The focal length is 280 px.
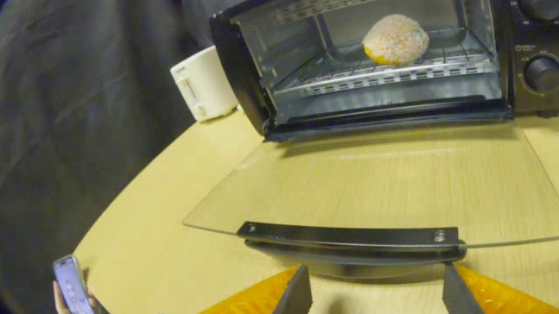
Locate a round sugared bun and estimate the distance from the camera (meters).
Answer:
[395, 39], 0.227 meters

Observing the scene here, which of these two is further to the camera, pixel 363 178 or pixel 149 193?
pixel 149 193

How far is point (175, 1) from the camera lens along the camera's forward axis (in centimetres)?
82.7

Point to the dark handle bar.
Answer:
(350, 237)

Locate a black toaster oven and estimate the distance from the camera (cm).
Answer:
(531,28), 13.2 cm

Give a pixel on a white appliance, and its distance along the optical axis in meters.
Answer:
(203, 83), 0.571 meters

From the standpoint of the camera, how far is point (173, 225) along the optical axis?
33.0 cm

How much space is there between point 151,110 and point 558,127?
1007 millimetres

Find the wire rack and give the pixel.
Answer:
[385, 72]

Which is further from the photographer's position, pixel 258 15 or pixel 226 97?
pixel 226 97

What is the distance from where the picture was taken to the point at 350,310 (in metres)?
0.146

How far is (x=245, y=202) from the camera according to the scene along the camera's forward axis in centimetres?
29.3

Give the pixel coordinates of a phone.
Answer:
[80, 300]

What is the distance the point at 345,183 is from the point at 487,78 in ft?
0.609

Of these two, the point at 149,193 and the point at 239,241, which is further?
the point at 149,193

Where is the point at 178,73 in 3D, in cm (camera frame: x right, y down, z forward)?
(-24.0, -20.3, 58.2)

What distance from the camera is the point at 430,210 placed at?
18.0 centimetres

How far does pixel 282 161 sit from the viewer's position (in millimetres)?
323

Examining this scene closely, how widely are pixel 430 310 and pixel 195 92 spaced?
0.600 meters

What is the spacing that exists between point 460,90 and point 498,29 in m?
0.090

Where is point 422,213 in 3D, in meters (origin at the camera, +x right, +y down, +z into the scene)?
(0.101, 0.048, 0.182)

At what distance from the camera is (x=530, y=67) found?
0.151 metres

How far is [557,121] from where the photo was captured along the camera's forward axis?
0.569 feet
